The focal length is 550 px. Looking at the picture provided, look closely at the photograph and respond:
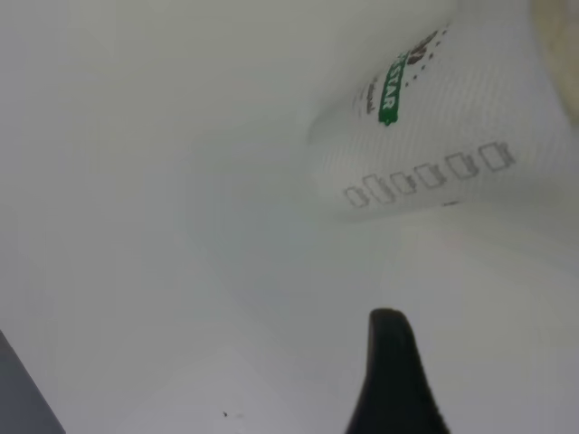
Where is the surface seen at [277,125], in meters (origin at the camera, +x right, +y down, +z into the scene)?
(-0.011, -0.062, 0.347)

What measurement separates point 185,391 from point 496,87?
353 millimetres

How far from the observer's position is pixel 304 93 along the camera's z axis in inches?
13.09

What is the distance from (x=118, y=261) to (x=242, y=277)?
0.117m

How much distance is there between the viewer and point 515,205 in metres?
0.297

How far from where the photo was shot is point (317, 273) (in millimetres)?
364

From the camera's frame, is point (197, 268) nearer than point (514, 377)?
No

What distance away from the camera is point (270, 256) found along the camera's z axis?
0.377 meters

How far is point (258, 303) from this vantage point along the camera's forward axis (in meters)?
0.393

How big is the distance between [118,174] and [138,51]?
0.307 ft

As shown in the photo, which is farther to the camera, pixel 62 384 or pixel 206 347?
pixel 62 384

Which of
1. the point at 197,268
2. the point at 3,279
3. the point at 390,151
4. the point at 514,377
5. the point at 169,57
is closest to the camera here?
the point at 390,151

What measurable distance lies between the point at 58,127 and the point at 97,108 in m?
0.045

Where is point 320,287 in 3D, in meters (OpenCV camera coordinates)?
(0.017, 0.043, 0.366)

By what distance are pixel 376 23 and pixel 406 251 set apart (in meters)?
0.131

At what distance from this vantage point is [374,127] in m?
0.240

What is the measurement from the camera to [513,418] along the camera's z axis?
1.084 feet

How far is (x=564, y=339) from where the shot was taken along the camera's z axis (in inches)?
11.99

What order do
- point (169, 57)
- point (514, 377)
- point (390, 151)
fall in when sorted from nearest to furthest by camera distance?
point (390, 151), point (514, 377), point (169, 57)

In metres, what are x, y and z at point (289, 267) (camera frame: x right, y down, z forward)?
(-0.004, 0.029, 0.373)

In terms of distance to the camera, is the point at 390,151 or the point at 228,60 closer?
the point at 390,151

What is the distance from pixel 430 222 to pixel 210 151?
0.504 ft

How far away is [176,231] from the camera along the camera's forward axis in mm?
408
